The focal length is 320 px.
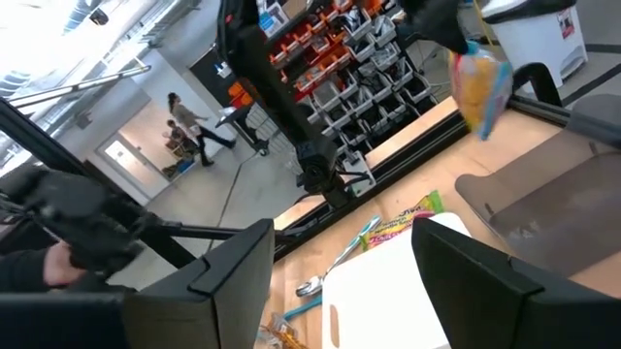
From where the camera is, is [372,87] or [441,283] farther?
[372,87]

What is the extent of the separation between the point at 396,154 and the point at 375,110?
1646mm

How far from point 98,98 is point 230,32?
5.470 meters

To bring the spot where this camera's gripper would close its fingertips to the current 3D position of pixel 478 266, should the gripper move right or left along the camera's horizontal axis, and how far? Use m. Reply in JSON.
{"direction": "right", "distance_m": 0.027}

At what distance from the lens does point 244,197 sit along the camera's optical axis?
151.09 inches

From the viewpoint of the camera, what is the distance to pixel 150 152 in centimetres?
513.7

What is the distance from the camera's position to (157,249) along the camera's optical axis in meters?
0.659

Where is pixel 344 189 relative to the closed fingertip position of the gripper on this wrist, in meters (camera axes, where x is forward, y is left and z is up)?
(0.557, -0.060, -0.009)

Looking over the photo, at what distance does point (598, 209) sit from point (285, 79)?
206.9 centimetres

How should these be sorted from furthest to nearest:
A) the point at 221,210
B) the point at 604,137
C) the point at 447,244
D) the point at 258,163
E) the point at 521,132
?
the point at 258,163 → the point at 221,210 → the point at 521,132 → the point at 604,137 → the point at 447,244

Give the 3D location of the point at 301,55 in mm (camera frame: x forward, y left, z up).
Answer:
(2141, 72, 831)

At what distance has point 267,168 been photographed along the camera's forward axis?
13.473 ft

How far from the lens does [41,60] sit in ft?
11.724

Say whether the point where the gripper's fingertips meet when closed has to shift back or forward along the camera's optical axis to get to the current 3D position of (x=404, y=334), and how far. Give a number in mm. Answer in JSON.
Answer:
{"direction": "forward", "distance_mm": 265}

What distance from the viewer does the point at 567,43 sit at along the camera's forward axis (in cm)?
174.4

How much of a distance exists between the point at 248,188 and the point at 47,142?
344.3cm

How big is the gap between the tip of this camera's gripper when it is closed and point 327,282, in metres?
0.339

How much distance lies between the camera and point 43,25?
10.720 ft

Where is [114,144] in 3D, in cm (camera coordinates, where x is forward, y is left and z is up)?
(494.4, 314.2, 50.7)

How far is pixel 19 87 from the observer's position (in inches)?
142.69

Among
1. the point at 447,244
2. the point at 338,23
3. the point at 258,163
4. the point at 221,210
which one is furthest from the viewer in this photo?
the point at 258,163

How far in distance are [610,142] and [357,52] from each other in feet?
6.121

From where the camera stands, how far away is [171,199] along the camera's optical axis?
5.118m

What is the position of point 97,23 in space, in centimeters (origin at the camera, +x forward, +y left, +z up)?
(376.7, 261.6, 186.9)

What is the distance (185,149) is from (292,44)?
3773 millimetres

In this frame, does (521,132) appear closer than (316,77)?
Yes

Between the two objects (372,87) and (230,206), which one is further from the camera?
(230,206)
